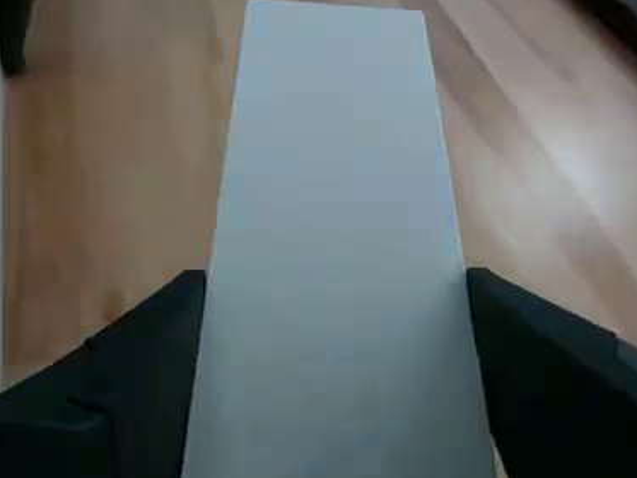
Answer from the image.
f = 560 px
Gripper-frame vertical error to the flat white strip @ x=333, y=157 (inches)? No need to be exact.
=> up 1 in
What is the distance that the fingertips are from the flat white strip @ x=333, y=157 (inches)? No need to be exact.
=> 1 in
